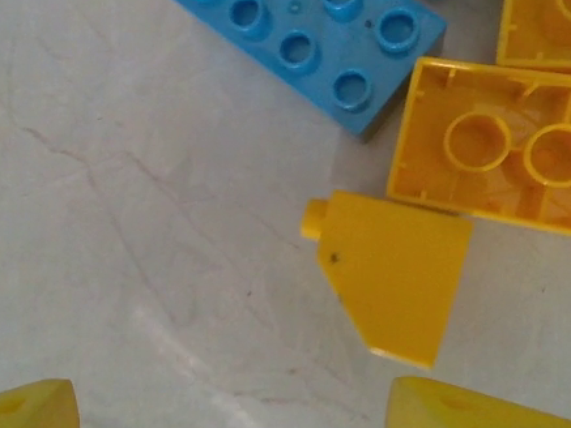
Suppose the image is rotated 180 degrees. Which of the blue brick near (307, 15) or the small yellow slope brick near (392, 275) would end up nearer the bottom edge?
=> the blue brick
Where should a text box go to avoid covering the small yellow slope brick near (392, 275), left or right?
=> left
